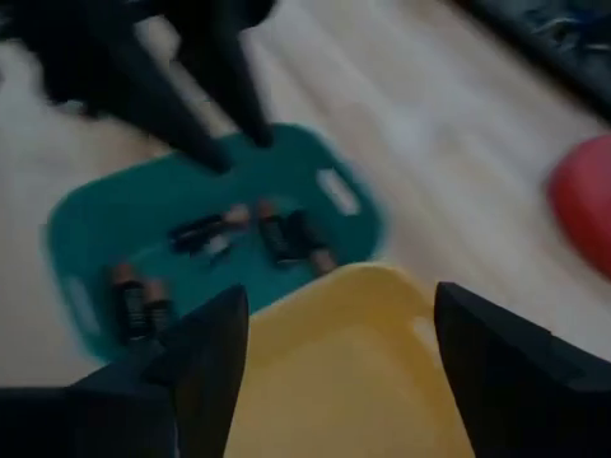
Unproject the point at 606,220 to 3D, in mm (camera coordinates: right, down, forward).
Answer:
(207, -6, 287)

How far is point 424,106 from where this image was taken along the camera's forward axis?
1.224 feet

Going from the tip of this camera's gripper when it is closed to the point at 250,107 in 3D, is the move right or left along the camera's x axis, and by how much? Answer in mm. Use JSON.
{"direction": "left", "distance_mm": 31}

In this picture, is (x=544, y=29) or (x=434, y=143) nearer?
(x=434, y=143)

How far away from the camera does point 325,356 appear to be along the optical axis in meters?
0.228

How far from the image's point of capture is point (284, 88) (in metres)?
0.360

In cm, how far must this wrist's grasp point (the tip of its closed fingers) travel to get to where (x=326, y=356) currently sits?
12.9

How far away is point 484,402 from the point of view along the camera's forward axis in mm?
80

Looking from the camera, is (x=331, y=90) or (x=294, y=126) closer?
(x=294, y=126)

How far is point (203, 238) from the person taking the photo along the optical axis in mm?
255

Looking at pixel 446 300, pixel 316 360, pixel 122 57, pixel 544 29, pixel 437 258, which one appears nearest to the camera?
pixel 446 300

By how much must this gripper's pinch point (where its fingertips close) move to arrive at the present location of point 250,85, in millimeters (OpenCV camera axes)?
(-31, -79, 63)

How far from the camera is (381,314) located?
220 mm

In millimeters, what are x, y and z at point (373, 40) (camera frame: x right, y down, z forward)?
(69, -192, 422)

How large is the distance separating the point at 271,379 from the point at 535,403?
0.168 meters

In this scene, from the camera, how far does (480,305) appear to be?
91 millimetres

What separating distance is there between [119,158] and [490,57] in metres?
0.375

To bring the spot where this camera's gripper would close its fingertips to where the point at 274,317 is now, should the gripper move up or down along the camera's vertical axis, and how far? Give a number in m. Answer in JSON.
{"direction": "down", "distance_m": 0.020}

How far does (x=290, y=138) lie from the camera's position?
250 mm

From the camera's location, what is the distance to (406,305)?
206 millimetres

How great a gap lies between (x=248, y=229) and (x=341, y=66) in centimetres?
20.6

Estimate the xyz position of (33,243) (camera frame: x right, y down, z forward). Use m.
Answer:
(-0.167, 0.009, 0.248)

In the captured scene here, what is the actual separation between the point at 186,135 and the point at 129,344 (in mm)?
120

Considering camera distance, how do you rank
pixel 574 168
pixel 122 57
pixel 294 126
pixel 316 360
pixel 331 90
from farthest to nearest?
pixel 331 90, pixel 574 168, pixel 294 126, pixel 316 360, pixel 122 57

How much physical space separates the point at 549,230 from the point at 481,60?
20.9 centimetres

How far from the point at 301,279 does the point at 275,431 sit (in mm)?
87

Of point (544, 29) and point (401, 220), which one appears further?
point (544, 29)
